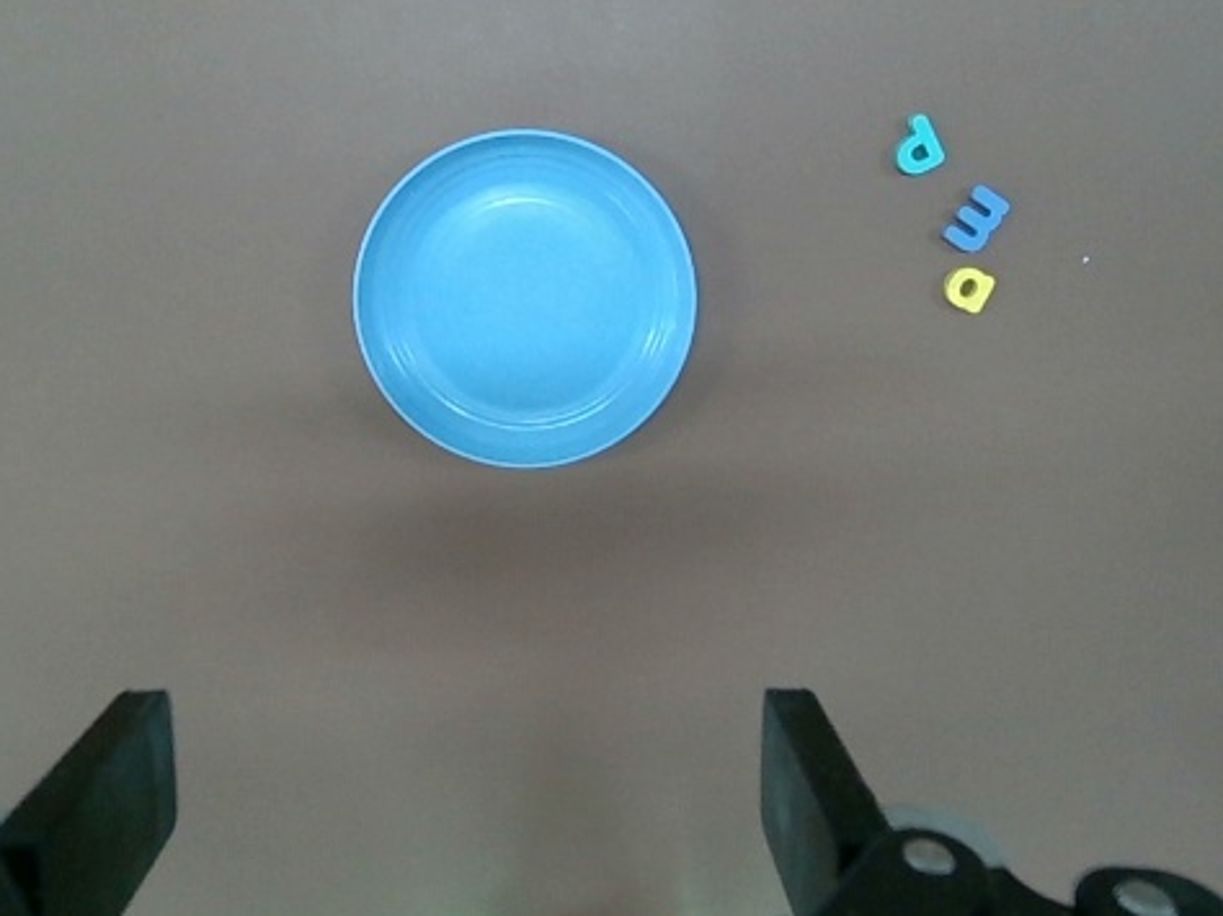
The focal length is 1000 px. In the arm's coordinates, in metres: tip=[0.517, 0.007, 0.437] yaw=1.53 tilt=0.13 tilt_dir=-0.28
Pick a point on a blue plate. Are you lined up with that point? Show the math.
Blue plate: pixel (522, 272)
Going straight down, the gripper lands at: (539, 279)
Error right in the picture ≈ -0.010 m
Error up in the picture ≈ 0.005 m
Picture right, in the arm's axes = (cos(yaw), sin(yaw)) = (cos(1.53), sin(1.53)) = (0.041, 0.999)
Picture up, in the arm's axes = (-sin(yaw), cos(yaw)) = (-0.999, 0.041)
Move = error right · picture right + error up · picture up = -0.010 · (0.041, 0.999) + 0.005 · (-0.999, 0.041) = (-0.005, -0.010) m
New position = tip + move = (0.517, 0.007) + (-0.005, -0.010) = (0.512, -0.003) m
Distance to move = √((-0.005)² + (-0.010)²) = 0.011 m
Lined up (within 0.02 m)? 0.011 < 0.02, so yes
